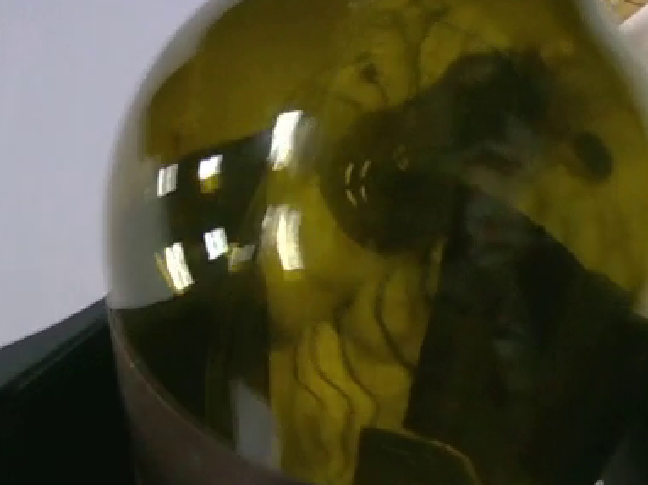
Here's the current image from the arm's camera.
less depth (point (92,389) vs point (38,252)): point (92,389)
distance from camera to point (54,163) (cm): 69.9
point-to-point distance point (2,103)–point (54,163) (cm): 6.8
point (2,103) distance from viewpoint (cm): 68.8
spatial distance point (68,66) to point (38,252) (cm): 17.9
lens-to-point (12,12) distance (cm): 70.2
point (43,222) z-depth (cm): 68.8
